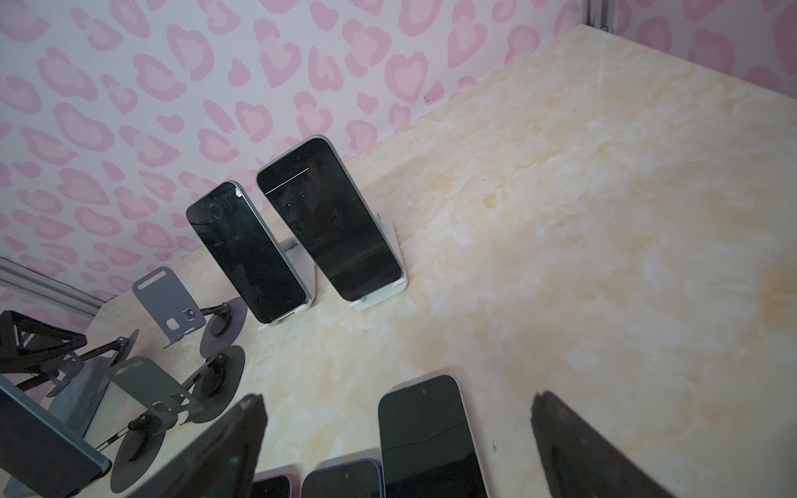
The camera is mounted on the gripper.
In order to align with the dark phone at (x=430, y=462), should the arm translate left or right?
right
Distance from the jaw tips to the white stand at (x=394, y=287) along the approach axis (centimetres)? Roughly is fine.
roughly 18 centimetres
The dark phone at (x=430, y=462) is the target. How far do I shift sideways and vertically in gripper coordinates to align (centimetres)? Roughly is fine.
right: 2 centimetres, then down: 12 centimetres
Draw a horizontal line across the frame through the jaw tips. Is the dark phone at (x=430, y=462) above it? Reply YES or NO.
NO
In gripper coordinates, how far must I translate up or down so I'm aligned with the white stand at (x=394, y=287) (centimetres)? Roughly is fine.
down: 7 centimetres
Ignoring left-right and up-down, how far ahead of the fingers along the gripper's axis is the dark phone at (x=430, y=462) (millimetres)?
roughly 49 millimetres
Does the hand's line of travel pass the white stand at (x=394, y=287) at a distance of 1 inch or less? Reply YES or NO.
NO
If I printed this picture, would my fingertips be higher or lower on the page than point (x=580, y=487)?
higher
